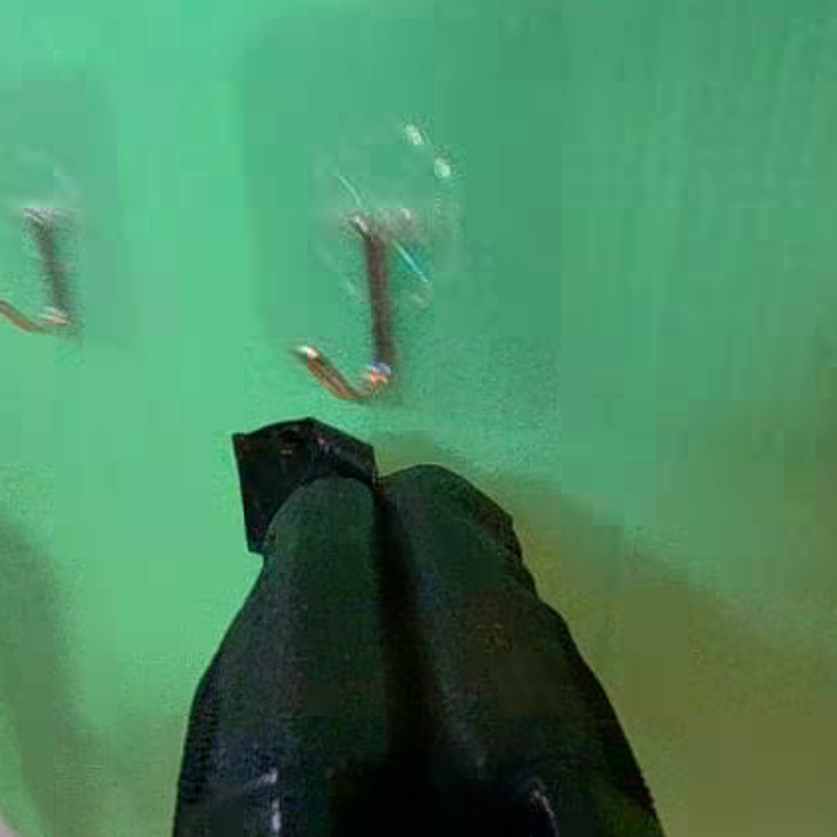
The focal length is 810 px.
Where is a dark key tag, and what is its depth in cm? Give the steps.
Location: (292, 467)
Endpoints: (241, 493), (375, 466)
Apparent span = √((375 − 241)² + (493 − 466)²) = 137 px
True span ≈ 2.0 cm
Distance from the camera = focal length × true span ÷ apparent span = 810 × 2.0 ÷ 137 = 11.8 cm
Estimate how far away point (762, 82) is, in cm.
7.2
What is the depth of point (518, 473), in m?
0.10
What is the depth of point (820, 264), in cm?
7.4
